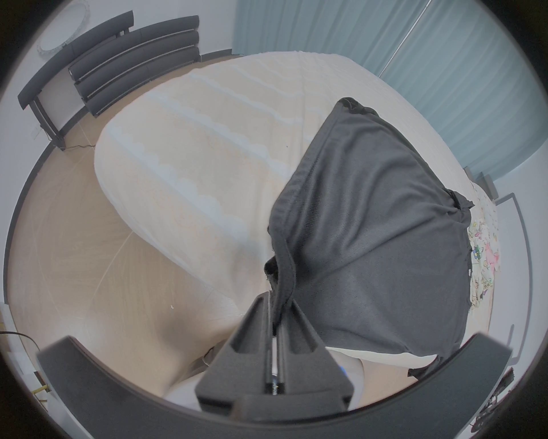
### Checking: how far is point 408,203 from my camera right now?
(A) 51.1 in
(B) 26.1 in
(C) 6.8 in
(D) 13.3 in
(C) 6.8 in

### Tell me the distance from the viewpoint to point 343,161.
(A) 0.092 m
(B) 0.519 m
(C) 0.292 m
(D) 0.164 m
(D) 0.164 m

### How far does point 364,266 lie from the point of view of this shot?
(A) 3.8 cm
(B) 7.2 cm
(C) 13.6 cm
(C) 13.6 cm

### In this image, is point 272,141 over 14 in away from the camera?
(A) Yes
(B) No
(B) No

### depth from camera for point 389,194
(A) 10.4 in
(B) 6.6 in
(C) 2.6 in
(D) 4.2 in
(B) 6.6 in

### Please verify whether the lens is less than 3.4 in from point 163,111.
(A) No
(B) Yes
(A) No

